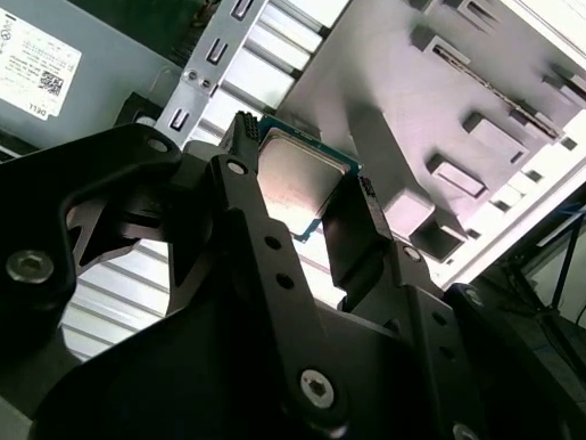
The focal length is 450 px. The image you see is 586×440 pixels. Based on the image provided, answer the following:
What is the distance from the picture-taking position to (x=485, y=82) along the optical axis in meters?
0.353

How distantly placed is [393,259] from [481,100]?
0.313 m

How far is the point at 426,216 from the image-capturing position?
0.275 meters

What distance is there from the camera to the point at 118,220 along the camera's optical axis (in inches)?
4.08

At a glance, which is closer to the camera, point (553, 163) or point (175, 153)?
point (175, 153)

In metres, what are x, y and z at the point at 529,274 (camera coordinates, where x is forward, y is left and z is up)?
(1.457, -0.739, -0.168)

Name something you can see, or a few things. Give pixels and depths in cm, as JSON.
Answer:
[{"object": "cpu", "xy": [298, 169], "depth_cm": 14.5}]

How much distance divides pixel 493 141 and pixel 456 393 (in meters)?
0.358

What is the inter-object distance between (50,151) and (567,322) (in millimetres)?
1866

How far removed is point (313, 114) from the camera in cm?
38.3

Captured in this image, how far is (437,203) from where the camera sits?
43.9 cm

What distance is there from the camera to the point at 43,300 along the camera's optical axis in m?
0.062

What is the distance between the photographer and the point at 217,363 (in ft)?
0.227

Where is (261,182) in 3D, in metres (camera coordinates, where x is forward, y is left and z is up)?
(0.146, 0.010, 0.012)

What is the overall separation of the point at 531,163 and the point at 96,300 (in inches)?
18.71

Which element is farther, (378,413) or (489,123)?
(489,123)

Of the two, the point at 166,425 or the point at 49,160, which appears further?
the point at 49,160

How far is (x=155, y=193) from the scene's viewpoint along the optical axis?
0.340 feet
